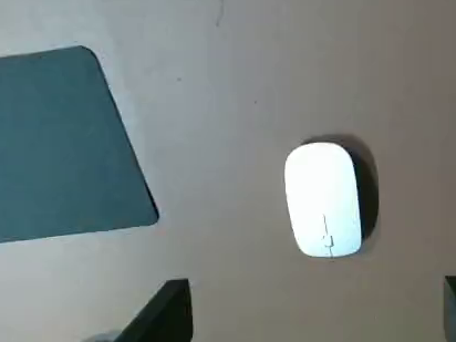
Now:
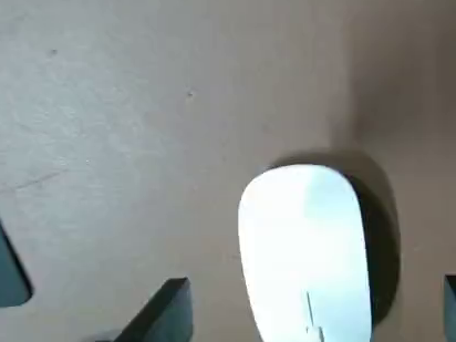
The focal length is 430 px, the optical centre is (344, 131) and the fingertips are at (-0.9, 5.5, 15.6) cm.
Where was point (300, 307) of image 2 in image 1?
[320, 223]
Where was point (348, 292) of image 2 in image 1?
[347, 216]
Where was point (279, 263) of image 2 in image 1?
[307, 198]
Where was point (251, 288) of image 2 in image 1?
[291, 212]
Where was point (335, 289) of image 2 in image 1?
[340, 215]
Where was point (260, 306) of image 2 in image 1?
[296, 222]
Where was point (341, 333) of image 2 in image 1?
[344, 241]
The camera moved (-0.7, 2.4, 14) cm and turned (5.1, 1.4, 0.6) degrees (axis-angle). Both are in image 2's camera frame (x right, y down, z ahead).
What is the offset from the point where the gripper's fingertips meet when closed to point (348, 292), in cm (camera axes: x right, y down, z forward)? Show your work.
Match in image 1: (347, 216)
Lens distortion: small
Corrected for the turn = (347, 216) rotated by (-5.1, -1.4, -0.6) degrees = (338, 257)
Disparity in y = 257 - 292 = -35 px
Pixels from centre = 257 - 131 = 126 px
Depth = (focal length * move down - pixels from centre * move ahead) / disparity = (430 * 2.4 - 126 * 14) / (-35) = (1032 - 1764) / (-35) = -732 / (-35) = 20.9 cm
Right of the camera = (x - centre x) * depth / focal length = (348 - 344) * 20.9 / 430 = 0.2 cm
Down from the camera = (y - centre y) * depth / focal length = (292 - 131) * 20.9 / 430 = 7.8 cm
From the fingertips = (right, down, depth) - fingertips = (0.2, 7.8, 20.9) - (-0.9, 5.5, 15.6) = (1.1, 2.3, 5.3) cm
Between the fingers? no
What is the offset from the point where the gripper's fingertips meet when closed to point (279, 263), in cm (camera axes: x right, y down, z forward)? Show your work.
Match in image 1: (307, 198)
Lens distortion: small
Corrected for the turn = (307, 198) rotated by (-5.1, -1.4, -0.6) degrees = (297, 239)
Disparity in y = 239 - 263 = -24 px
Pixels from centre = 239 - 131 = 108 px
Depth = (focal length * move down - pixels from centre * move ahead) / disparity = (430 * 2.4 - 108 * 14) / (-24) = (1032 - 1512) / (-24) = -480 / (-24) = 20.0 cm
Right of the camera = (x - centre x) * depth / focal length = (279 - 344) * 20.0 / 430 = -3.0 cm
Down from the camera = (y - centre y) * depth / focal length = (263 - 131) * 20.0 / 430 = 6.1 cm
From the fingertips = (right, down, depth) - fingertips = (-3.0, 6.1, 20.0) - (-0.9, 5.5, 15.6) = (-2.1, 0.6, 4.4) cm
Between the fingers? no
